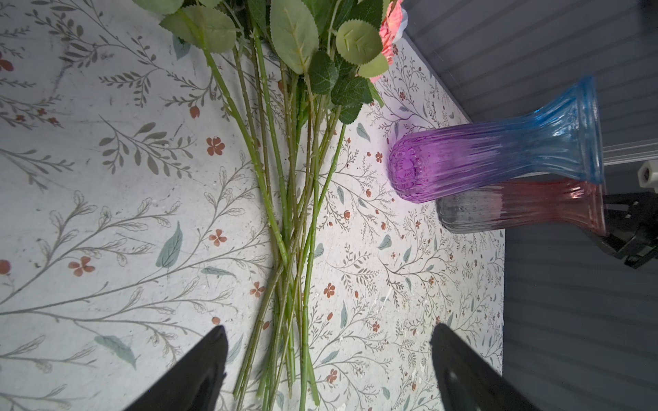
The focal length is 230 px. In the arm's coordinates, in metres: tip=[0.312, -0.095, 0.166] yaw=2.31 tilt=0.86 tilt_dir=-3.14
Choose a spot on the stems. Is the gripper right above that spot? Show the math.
Stems: at (284, 210)
Spot straight below the gripper: (225, 283)
Error right in the picture ≈ 0.051 m
Error up in the picture ≈ 0.065 m
Picture right, in the arm's axes = (cos(yaw), sin(yaw)) = (cos(2.31), sin(2.31)) = (-0.674, 0.739)
Picture up, in the arm's axes = (-sin(yaw), cos(yaw)) = (-0.739, -0.674)
Move = error right · picture right + error up · picture up = 0.051 · (-0.674, 0.739) + 0.065 · (-0.739, -0.674) = (-0.082, -0.006) m
Goal = tip + move = (0.312, -0.095) + (-0.082, -0.006) = (0.230, -0.101) m
Distance to move = √((-0.082)² + (-0.006)²) = 0.082 m
Lined up (within 0.02 m)? 0.082 ≥ 0.02, so no
